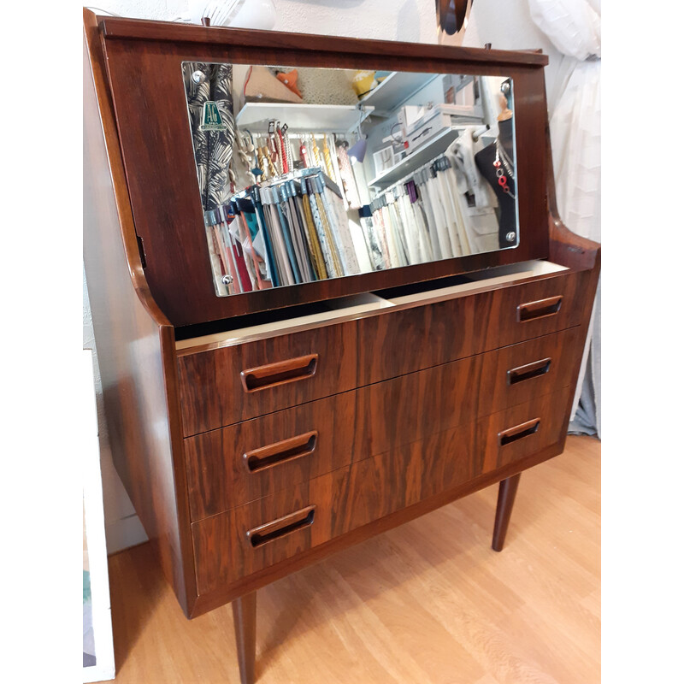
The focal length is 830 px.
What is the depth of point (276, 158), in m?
1.459
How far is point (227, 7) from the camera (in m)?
1.426
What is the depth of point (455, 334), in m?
1.552
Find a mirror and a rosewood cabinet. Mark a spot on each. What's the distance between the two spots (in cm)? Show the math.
Mirror: at (349, 170), depth ≈ 154.1 cm
Rosewood cabinet: at (294, 364), depth ≈ 135.6 cm
Offset in the image plane ≈ 36.9 cm
Depth offset = 154.1 - 135.6 = 18.5 cm
Total distance = √(offset in the image plane² + depth offset²) = √(36.9² + 18.5²) = 41.3 cm
